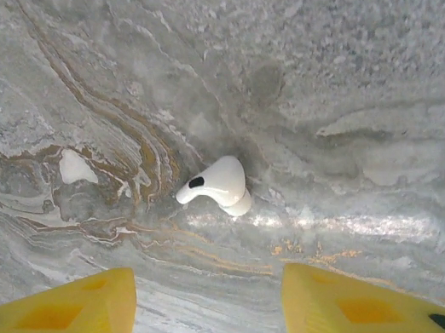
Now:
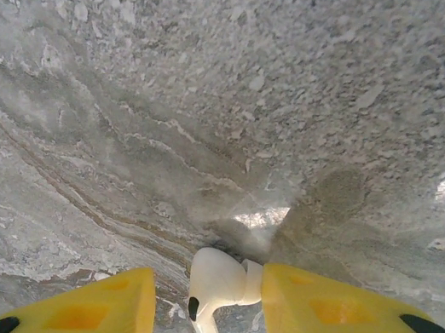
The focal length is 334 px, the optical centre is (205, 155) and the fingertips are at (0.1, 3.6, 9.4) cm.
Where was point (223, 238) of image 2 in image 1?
[176, 118]
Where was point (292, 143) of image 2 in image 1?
[239, 40]
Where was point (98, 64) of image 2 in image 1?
out of view
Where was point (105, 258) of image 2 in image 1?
[75, 134]
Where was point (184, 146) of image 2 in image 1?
[162, 34]
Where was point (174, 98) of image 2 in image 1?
out of view
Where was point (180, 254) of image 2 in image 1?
[139, 132]
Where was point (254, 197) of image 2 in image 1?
[205, 82]
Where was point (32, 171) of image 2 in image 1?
[34, 45]
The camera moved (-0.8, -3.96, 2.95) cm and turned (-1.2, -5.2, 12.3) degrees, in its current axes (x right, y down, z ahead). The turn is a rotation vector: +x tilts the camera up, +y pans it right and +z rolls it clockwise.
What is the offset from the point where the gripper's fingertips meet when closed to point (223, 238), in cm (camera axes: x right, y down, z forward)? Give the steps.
In image 1: (176, 118)
Lens distortion: small
Without the rotation = (176, 118) rotated by (1.2, 5.2, -12.3) degrees = (198, 115)
Shift in y = 115 - 238 = -123 px
Pixels from centre = 115 - 155 = -40 px
Depth = (focal length * move down - pixels from centre * move ahead) / shift = (334 * (-3.96) - (-40) * 2.95) / (-123) = (-1322.64 - (-118)) / (-123) = -1204.64 / (-123) = 9.8 cm
Right of the camera = (x - centre x) * depth / focal length = (223 - 205) * 9.8 / 334 = 0.5 cm
Down from the camera = (y - centre y) * depth / focal length = (238 - 155) * 9.8 / 334 = 2.4 cm
Offset = (right, down, depth) - fingertips = (0.5, 2.4, 9.8) - (0.1, 3.6, 9.4) = (0.4, -1.2, 0.4) cm
Would the fingertips close on that exact spot? maybe
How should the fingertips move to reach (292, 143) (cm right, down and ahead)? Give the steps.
In image 1: (239, 40)
Lens distortion: small
Without the rotation = (239, 40) rotated by (1.2, 5.2, -12.3) degrees = (243, 23)
Shift in y = 23 - 143 = -120 px
Pixels from centre = 23 - 155 = -132 px
Depth = (focal length * move down - pixels from centre * move ahead) / shift = (334 * (-3.96) - (-132) * 2.95) / (-120) = (-1322.64 - (-389.4)) / (-120) = -933.24 / (-120) = 7.8 cm
Right of the camera = (x - centre x) * depth / focal length = (292 - 205) * 7.8 / 334 = 2.0 cm
Down from the camera = (y - centre y) * depth / focal length = (143 - 155) * 7.8 / 334 = -0.3 cm
Offset = (right, down, depth) - fingertips = (2.0, -0.3, 7.8) - (0.1, 3.6, 9.4) = (1.9, -3.9, -1.6) cm
Would the fingertips close on that exact spot? no
